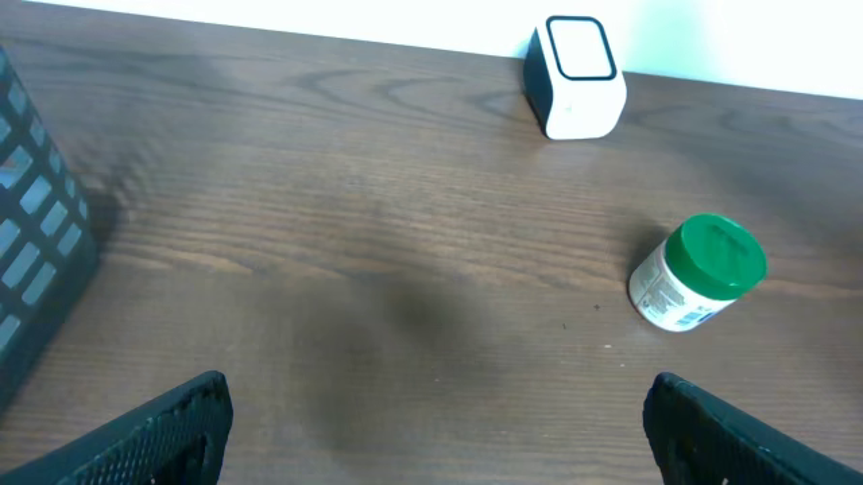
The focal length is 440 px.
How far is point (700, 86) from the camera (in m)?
0.610
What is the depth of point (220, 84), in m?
0.474
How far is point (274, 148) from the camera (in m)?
0.431
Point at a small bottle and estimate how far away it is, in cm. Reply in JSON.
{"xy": [699, 271], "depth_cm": 31.2}
